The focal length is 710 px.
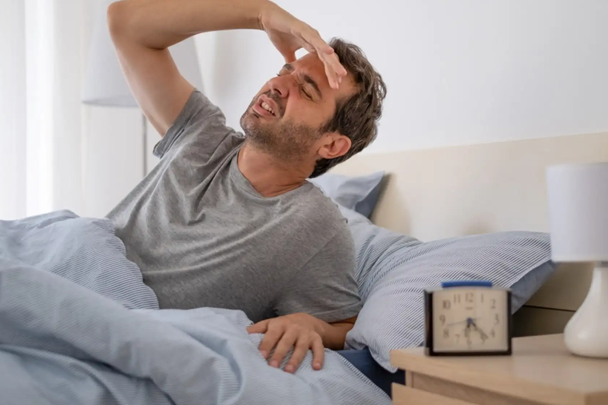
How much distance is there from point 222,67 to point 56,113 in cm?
74

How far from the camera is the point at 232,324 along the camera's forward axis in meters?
1.14

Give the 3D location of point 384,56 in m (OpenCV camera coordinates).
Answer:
(0.24, -0.43, 2.09)

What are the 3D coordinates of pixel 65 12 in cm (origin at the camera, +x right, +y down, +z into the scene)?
(-103, -82, 304)

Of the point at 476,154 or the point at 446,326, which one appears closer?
the point at 446,326

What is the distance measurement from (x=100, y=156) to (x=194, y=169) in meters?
1.63

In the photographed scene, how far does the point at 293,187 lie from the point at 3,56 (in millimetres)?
1797

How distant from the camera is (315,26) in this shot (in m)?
2.42

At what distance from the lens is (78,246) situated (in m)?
1.38

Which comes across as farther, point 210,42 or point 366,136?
point 210,42

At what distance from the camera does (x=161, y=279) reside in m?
1.47

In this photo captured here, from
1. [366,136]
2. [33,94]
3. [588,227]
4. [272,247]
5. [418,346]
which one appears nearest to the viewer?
[588,227]

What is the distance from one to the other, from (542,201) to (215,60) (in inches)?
75.9

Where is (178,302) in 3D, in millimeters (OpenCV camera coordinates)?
(-256, 204, 1448)

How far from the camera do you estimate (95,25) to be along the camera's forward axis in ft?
9.55

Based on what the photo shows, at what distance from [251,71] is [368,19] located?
0.77 metres

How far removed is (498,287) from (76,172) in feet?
7.87

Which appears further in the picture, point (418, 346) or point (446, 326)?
point (418, 346)

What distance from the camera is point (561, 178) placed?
99 cm

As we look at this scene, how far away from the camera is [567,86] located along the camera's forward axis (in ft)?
5.02

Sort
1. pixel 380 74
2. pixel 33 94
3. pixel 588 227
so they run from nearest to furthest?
1. pixel 588 227
2. pixel 380 74
3. pixel 33 94

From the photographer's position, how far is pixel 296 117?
5.33 feet

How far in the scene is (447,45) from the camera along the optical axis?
6.07 ft
